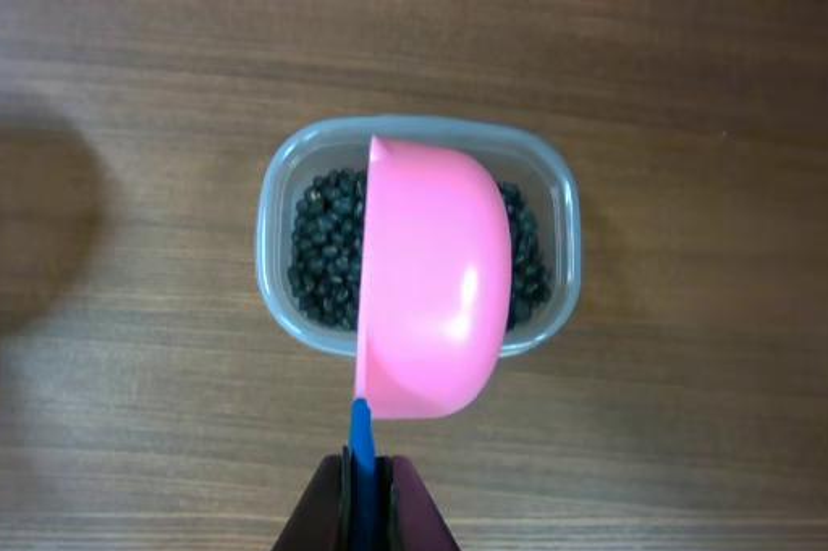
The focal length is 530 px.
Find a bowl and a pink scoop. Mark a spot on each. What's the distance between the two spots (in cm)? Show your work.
Bowl: pixel (329, 146), depth ≈ 26.7 cm
Pink scoop: pixel (435, 239), depth ≈ 10.7 cm
Difference in the image plane ≈ 7.1 cm
Depth difference = 26.7 − 10.7 = 16.0 cm
Total distance = √(difference in the image plane² + depth difference²) = √(7.1² + 16.0²) = 17.5 cm
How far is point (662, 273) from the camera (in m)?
0.347
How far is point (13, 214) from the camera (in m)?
0.314
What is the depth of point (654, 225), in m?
0.349
